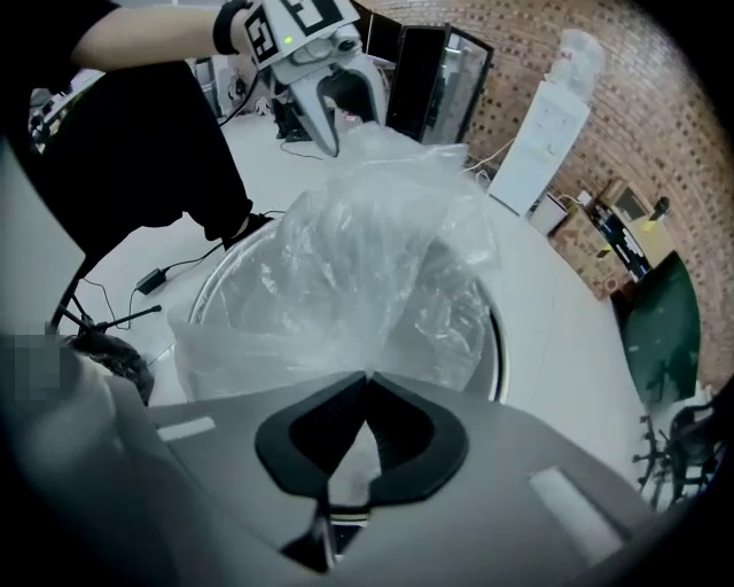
**If I'm looking through this camera, how far away is pixel (278, 167)? Use centimeters. A rough figure will do.**
83 centimeters

**Between pixel (508, 300) and pixel (309, 165), which is at greater depth?**
pixel (309, 165)

**More than 100 centimeters between the camera and pixel (313, 184)? Reply YES or NO.**
NO

**how far apart pixel (508, 300) and pixel (282, 148)
Use centimeters. A rough figure will do.**
167 centimeters

